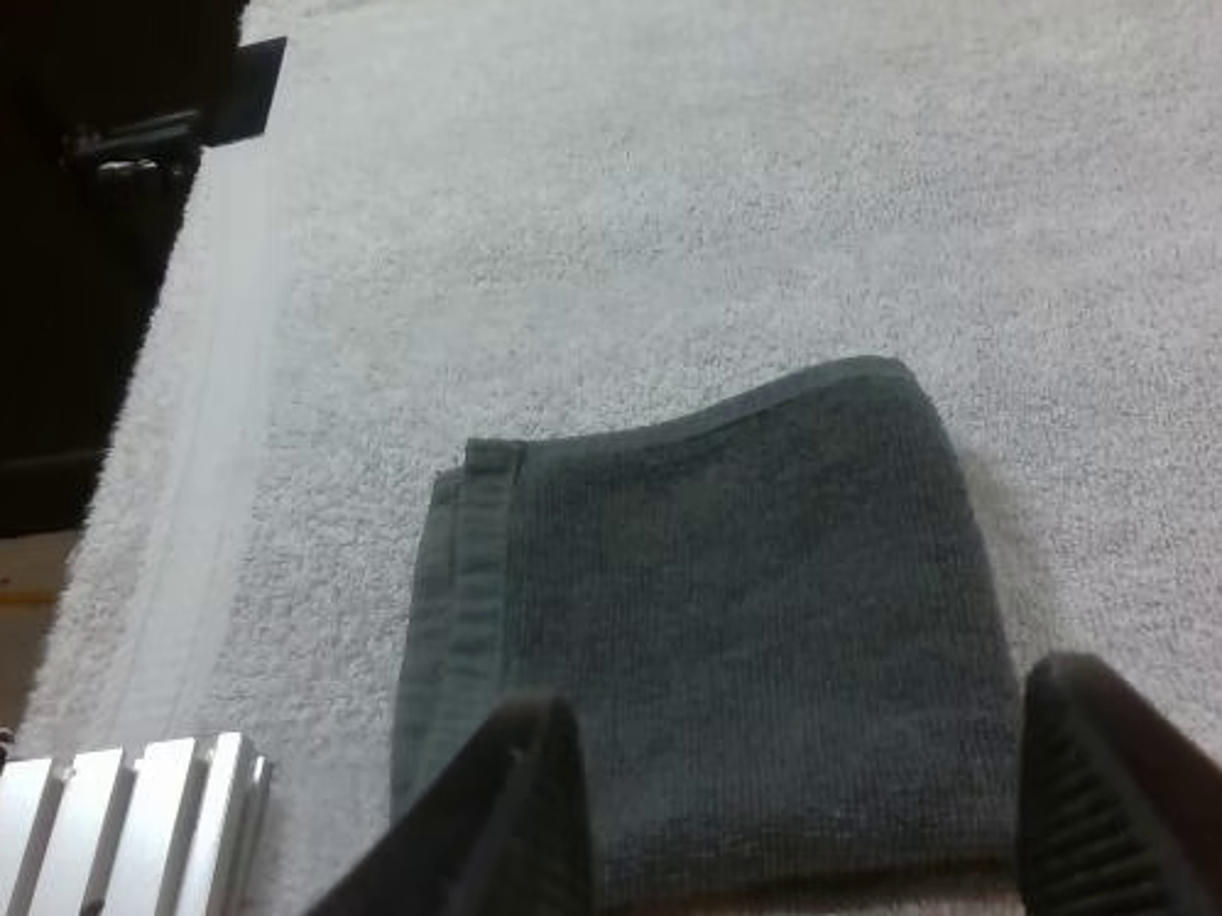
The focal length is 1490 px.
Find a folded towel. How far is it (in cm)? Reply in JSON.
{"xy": [708, 630], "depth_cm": 33.5}
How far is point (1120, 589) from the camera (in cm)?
35.2
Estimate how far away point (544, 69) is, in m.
0.525
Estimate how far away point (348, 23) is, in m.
0.564
